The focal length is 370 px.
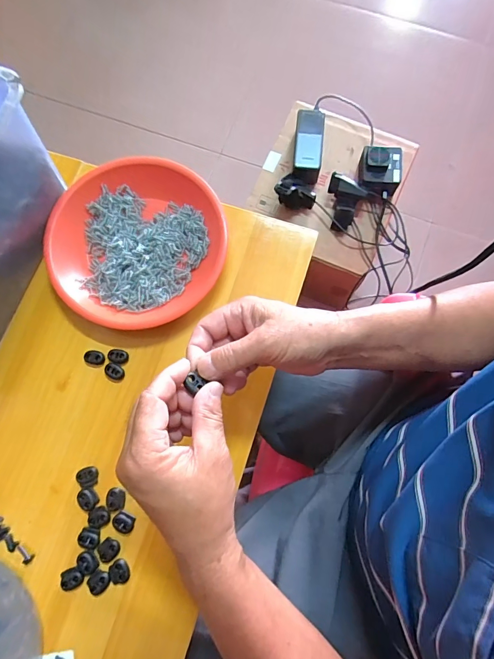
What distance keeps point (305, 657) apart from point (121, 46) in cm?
193.5

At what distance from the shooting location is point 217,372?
298 mm

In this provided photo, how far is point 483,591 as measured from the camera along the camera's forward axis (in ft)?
0.694

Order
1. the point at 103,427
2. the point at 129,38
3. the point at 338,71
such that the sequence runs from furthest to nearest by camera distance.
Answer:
the point at 129,38 > the point at 338,71 > the point at 103,427

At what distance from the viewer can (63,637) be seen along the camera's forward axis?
1.148 ft

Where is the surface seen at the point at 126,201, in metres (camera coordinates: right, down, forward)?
(-0.140, -0.148, 0.438)

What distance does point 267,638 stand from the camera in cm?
24.6

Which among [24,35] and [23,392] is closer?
[23,392]

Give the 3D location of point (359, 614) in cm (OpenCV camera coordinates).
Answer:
(12.4, 31.2, 39.2)

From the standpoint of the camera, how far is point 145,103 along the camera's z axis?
1.709m

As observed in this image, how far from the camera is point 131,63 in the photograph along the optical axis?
5.163ft

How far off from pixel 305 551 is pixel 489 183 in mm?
1527

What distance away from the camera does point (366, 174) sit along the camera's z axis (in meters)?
0.701

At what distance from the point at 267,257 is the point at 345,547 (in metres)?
0.345

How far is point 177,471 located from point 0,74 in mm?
351

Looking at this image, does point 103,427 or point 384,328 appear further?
point 103,427

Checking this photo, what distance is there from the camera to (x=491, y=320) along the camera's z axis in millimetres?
336

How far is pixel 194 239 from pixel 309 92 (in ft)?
4.621

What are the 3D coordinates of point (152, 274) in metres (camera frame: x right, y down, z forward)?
(-0.104, -0.061, 0.412)

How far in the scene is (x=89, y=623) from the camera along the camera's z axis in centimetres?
35.0

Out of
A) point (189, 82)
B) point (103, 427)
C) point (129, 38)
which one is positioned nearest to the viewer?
point (103, 427)

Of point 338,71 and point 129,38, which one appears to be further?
point 129,38

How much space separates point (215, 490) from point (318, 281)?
0.602 m
